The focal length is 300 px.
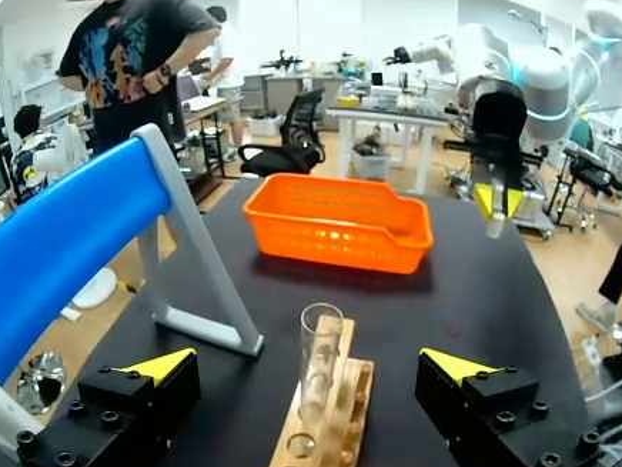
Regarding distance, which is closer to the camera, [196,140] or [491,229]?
[491,229]

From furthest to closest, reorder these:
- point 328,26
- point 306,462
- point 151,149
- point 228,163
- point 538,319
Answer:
point 328,26 → point 228,163 → point 538,319 → point 151,149 → point 306,462

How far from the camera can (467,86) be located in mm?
344

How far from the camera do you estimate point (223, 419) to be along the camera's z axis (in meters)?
0.274

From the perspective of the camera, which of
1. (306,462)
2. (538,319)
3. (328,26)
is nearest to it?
(306,462)

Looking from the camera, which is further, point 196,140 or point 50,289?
point 196,140

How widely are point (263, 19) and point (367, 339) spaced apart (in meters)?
5.507

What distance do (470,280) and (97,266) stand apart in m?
0.503

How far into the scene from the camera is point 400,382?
0.315 meters

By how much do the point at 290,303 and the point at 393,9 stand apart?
5.123 m

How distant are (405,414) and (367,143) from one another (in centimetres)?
250.2

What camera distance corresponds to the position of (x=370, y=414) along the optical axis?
282 mm

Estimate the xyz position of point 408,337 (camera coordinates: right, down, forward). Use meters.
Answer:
(0.129, 0.136, 0.368)

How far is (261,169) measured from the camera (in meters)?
1.809

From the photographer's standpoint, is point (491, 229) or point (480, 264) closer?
point (491, 229)

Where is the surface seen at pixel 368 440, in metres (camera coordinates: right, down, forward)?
(0.061, 0.213, 0.256)

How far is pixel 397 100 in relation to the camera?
1646mm

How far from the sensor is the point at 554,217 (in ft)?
6.615

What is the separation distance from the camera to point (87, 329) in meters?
1.270

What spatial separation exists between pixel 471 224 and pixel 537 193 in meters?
1.782

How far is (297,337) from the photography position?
0.373m

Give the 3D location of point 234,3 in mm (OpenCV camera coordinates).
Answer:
(-1319, -4093, 4108)

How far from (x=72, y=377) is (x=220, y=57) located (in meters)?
2.683
